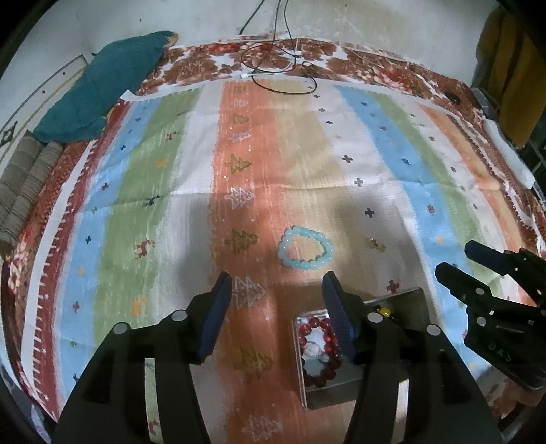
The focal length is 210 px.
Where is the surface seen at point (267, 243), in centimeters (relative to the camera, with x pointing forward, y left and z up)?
(25.8, 1.2, -2.2)

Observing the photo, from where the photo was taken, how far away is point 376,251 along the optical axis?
26.2 centimetres

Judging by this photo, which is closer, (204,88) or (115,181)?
(115,181)

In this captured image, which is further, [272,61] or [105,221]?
[272,61]

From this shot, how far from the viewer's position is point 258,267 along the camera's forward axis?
0.239 meters

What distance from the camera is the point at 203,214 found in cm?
27.0

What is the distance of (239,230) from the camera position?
0.263m

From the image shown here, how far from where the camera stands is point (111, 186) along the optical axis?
0.293m

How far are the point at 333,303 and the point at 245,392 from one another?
0.533ft

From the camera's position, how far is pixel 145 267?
0.230 metres

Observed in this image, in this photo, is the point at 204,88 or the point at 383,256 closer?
the point at 383,256

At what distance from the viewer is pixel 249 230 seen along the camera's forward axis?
26.4 centimetres

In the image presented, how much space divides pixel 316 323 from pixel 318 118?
388mm

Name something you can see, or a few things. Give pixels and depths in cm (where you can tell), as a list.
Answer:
- metal tin [341,392]: 17.1 cm
- teal towel [102,88]
- rolled brown blanket [24,184]
- light blue bead bracelet [305,248]
- striped cloth [163,178]: 30.2 cm
- red bead bracelet [318,344]

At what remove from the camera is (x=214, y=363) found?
17.8cm

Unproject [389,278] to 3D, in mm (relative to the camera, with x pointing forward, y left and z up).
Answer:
(244, -150, -70)

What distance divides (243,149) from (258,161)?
3.9 cm

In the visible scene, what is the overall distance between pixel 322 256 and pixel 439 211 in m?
0.255
